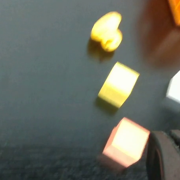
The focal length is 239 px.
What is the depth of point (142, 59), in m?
0.40
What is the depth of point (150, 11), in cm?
45.6
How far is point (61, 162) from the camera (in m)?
0.30
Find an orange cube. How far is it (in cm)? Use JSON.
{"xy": [125, 146], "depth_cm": 27.7}
